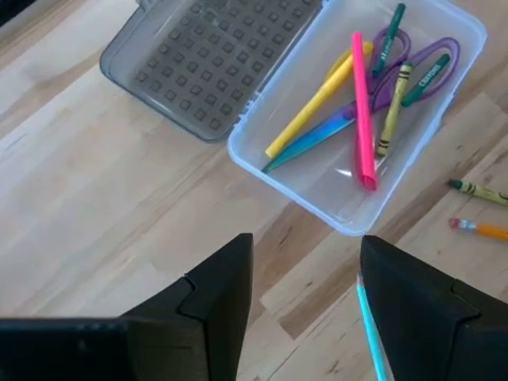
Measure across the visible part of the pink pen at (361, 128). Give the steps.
Physical size ~ 14.4 cm
Edges: (353, 33), (367, 188)
Size in the image = sqrt((367 - 353)**2 + (188 - 33)**2) = 156 px
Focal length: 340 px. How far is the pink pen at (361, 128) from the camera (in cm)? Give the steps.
Depth = focal length * physical size / size in the image = 340 * 14.4 / 156 = 31.4 cm
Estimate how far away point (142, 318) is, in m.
0.058
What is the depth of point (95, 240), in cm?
29.8
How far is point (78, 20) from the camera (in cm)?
33.3
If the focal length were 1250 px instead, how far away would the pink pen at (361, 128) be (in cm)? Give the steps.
Depth = focal length * physical size / size in the image = 1250 * 14.4 / 156 = 115.4 cm
